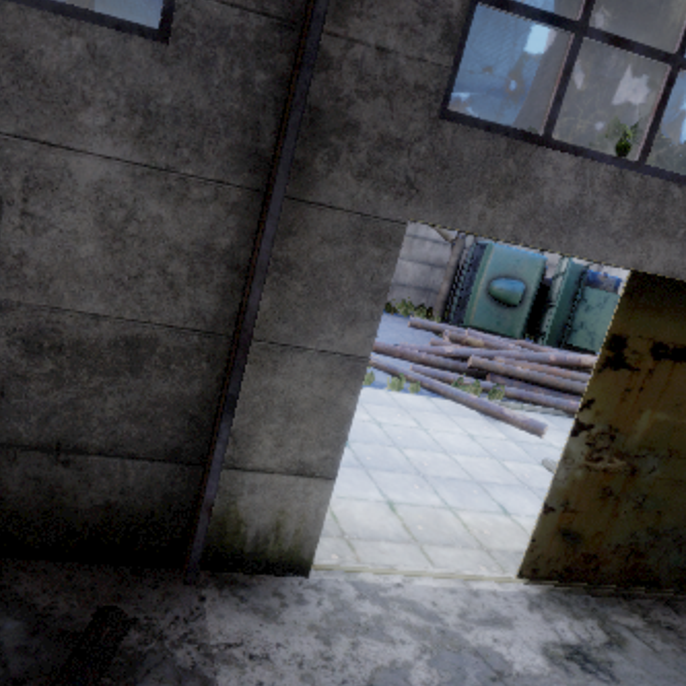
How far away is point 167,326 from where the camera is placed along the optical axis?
5.76 meters

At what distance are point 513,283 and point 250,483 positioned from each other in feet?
53.3

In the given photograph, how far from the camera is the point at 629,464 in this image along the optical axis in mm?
8267

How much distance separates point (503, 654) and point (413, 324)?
13.1 m

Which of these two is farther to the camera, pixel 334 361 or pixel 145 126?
pixel 334 361

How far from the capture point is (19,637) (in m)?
5.12

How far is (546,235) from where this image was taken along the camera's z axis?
6690 mm

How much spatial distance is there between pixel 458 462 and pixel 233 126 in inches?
315

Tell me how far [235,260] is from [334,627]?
12.0 feet

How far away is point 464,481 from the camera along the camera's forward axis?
1109 centimetres

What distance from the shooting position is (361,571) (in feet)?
24.5

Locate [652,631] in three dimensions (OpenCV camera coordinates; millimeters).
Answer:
(3485, 3306, 8083)

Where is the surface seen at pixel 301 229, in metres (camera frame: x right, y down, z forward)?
(-0.40, -1.02, 5.88)

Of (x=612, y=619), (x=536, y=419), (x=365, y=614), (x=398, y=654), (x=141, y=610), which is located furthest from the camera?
(x=536, y=419)

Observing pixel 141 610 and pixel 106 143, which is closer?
pixel 106 143

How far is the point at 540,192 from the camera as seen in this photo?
652cm

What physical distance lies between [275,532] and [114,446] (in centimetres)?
192

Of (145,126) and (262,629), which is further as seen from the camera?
(262,629)

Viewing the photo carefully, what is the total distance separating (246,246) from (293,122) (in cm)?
113

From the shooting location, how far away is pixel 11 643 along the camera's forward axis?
16.5 ft

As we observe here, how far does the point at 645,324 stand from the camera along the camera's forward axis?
7.68 meters

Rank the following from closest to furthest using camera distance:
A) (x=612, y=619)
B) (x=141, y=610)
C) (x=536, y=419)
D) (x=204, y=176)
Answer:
1. (x=204, y=176)
2. (x=141, y=610)
3. (x=612, y=619)
4. (x=536, y=419)

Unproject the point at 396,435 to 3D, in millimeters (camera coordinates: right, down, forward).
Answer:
(904, 1680, 12257)
